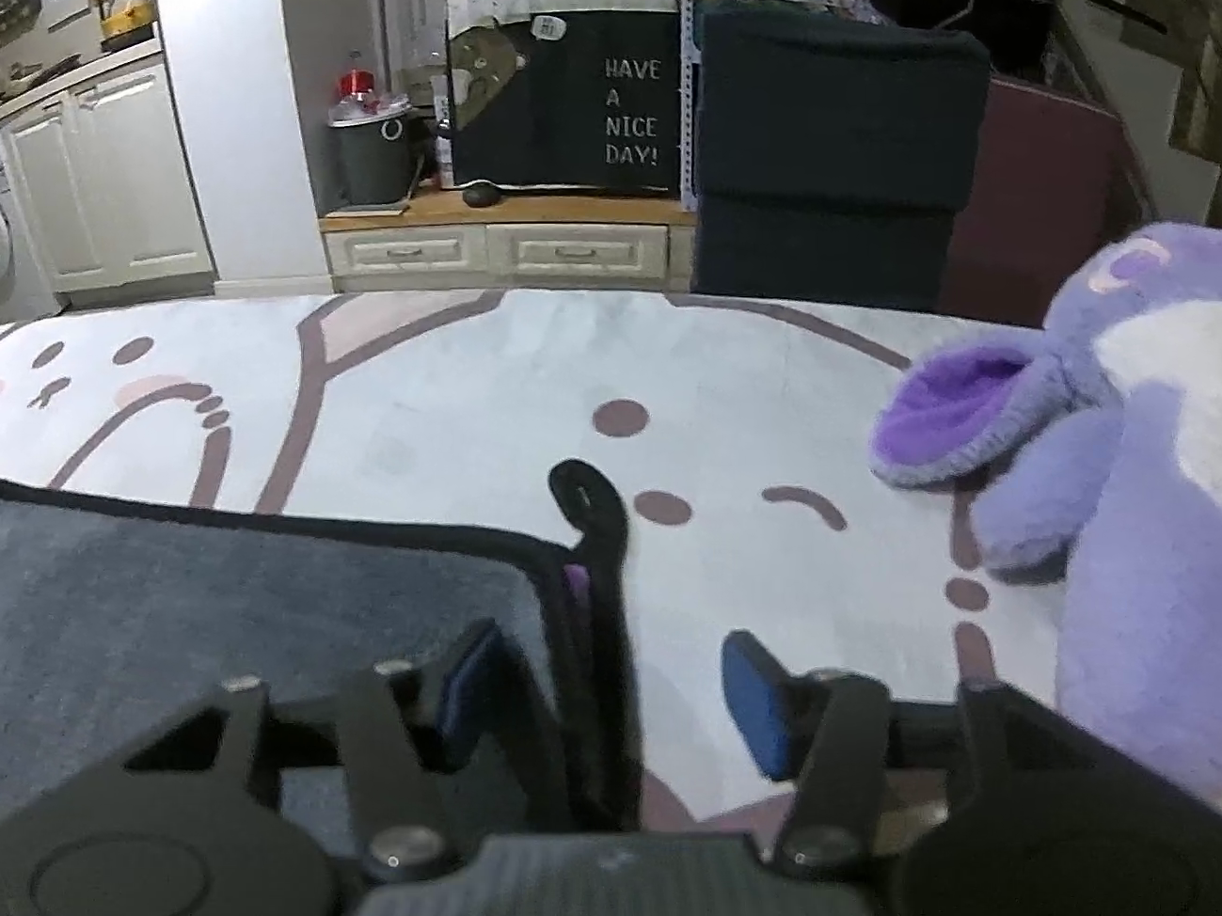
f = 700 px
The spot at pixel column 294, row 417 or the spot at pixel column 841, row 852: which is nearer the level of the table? The spot at pixel column 294, row 417.
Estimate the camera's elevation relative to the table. ~14.9 cm.
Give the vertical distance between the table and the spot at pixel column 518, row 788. ~2.0 cm.
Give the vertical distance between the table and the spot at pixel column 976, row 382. ~2.4 cm.
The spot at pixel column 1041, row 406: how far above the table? ~3.3 cm.
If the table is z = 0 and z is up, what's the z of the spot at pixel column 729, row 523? ~0.0 cm.
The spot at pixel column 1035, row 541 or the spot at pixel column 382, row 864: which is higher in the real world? The spot at pixel column 382, row 864.
